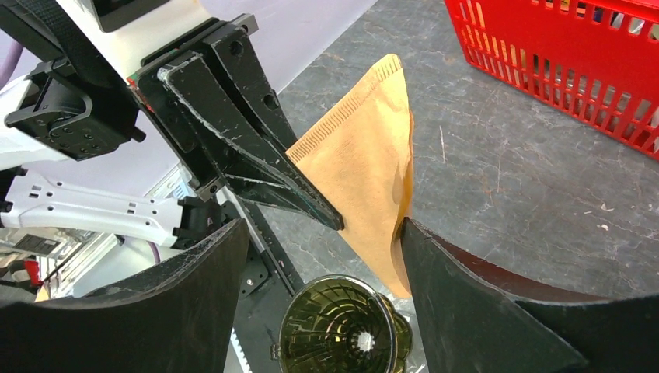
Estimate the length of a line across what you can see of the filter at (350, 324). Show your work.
Real size: about 11.2 cm
Edges: (283, 324), (407, 324)
Size in the image = 407 - 283 = 124 px
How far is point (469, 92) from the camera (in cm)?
54.4
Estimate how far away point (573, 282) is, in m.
0.385
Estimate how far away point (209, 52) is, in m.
0.168
